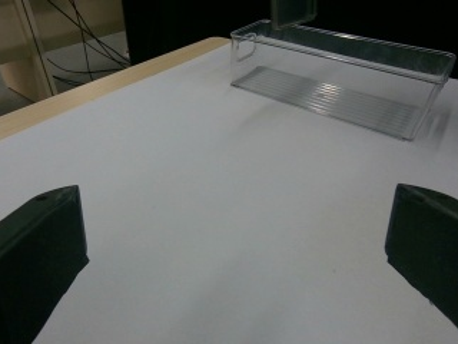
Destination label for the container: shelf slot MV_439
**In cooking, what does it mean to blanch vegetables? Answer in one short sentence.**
It means briefly boiling them and then cooling them quickly in ice water.

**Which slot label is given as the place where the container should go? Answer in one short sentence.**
The container should go to shelf slot MV_439.

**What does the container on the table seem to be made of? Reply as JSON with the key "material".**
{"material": "plastic"}

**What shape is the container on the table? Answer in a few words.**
A long rectangular box

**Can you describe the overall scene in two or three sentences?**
A mostly bare white tabletop fills the view, with an empty clear container near its far side. Two dark gripper fingers reach in from the left and right edges. Some dark cables are visible in the background at the upper left.

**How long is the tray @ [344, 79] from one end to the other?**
close to 25.4 cm

